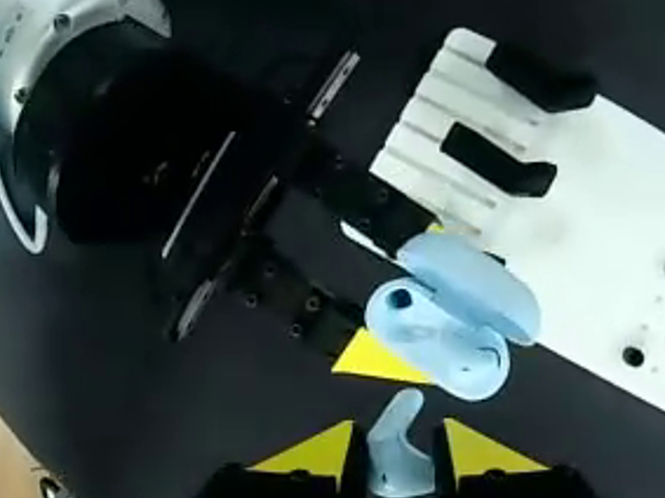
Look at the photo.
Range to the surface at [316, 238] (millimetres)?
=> 317mm.
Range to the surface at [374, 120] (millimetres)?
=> 316mm.
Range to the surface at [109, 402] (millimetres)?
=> 354mm.
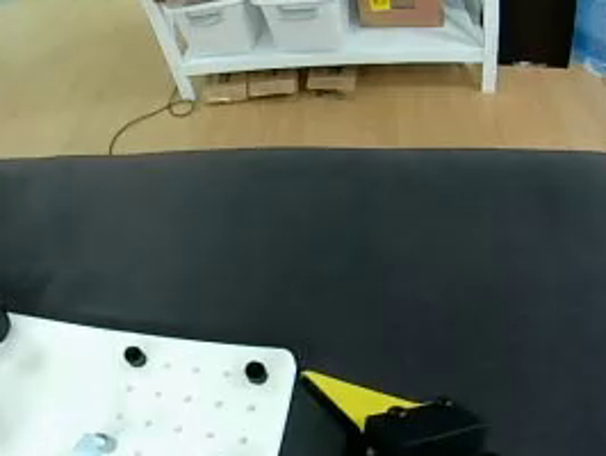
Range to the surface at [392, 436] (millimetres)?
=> 76mm.
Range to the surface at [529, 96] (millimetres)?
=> 1561mm.
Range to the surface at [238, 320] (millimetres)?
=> 309mm.
